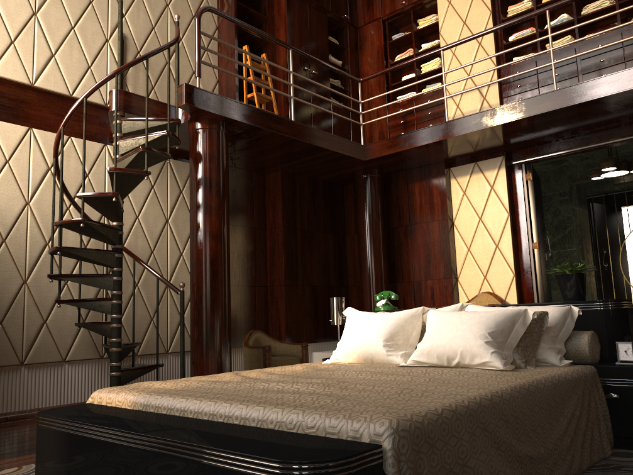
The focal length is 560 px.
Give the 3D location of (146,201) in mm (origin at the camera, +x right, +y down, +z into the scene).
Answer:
(-1499, -322, 4927)

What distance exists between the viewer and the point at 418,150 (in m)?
5.39

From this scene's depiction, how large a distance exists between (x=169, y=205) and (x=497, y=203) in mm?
3147

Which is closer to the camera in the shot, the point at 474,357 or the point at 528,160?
the point at 474,357

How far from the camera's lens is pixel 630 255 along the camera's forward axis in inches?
251

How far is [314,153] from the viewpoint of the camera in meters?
5.38

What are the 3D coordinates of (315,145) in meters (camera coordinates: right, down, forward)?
(-0.01, -0.85, 5.11)

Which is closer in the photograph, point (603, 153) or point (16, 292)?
point (16, 292)

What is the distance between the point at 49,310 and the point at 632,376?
150 inches

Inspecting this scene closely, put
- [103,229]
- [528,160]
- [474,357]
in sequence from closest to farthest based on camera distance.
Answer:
[474,357], [103,229], [528,160]

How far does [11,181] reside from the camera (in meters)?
4.09

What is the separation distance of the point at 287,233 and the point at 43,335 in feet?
8.39

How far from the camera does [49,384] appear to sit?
13.5 feet

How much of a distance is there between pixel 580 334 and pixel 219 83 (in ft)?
14.2

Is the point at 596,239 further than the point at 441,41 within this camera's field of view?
Yes

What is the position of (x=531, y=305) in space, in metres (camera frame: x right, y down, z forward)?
(1.15, 0.36, 2.97)

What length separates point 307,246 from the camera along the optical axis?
19.9ft

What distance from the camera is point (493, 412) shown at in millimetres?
1645

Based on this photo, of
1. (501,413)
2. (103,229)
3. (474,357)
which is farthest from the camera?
(103,229)

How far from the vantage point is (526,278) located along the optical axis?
5360 millimetres

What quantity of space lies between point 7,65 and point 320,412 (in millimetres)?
3971

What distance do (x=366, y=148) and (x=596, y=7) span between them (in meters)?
2.47

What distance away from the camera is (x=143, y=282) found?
479 cm
